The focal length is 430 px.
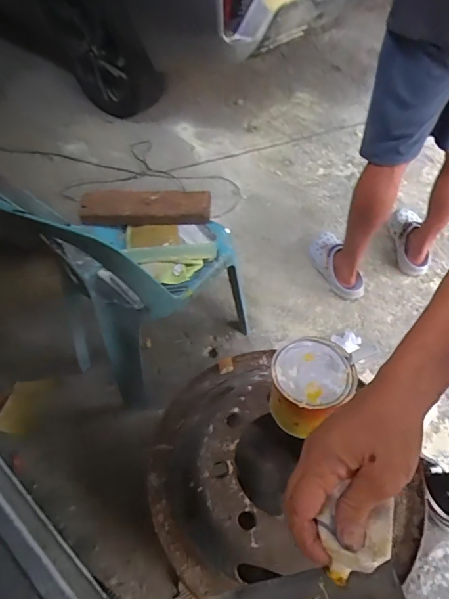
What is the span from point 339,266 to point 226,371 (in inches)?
22.73

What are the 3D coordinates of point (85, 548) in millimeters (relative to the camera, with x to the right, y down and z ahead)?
(-328, 588, 1016)

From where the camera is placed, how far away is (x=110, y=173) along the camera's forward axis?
1.858 metres

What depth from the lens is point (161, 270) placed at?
1036 millimetres

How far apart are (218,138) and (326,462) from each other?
1865mm

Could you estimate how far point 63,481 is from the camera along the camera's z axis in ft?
3.655

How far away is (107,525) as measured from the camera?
3.426 ft

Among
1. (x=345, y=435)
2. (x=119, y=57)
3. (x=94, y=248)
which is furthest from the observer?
(x=119, y=57)

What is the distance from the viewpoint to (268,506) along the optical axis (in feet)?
3.427

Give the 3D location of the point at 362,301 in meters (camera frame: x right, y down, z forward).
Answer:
(0.462, 0.005, 1.440)

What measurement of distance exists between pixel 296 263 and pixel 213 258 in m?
0.587

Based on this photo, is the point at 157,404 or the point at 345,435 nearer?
the point at 345,435

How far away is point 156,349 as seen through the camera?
4.372 ft

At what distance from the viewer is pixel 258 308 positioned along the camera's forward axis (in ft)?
4.757

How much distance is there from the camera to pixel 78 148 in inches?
76.01

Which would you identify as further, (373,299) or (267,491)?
(373,299)

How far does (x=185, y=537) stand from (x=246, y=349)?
0.572m

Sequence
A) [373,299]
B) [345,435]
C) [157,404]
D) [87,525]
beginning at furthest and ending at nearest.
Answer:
[373,299] → [157,404] → [87,525] → [345,435]

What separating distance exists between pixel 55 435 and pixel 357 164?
5.166 ft

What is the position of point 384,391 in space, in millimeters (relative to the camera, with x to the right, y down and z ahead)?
(122, 70, 328)

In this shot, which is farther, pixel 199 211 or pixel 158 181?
pixel 158 181

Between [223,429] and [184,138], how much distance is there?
147.7 cm

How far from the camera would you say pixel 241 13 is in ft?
4.935
